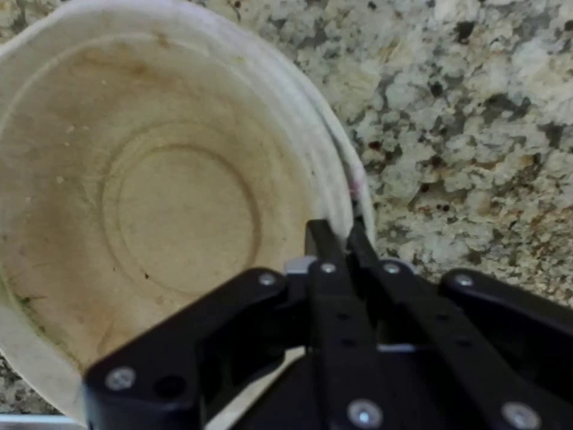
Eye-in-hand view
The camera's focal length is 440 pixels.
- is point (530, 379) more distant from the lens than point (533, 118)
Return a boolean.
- false
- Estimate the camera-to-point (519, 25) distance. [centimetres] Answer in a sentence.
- The depth is 21.7 cm.
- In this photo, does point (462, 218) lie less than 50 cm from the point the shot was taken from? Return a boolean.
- true
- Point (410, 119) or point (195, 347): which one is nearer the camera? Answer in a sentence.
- Point (195, 347) is nearer the lens.
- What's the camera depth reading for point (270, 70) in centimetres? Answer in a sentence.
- The camera is 15.7 cm from point (270, 70).
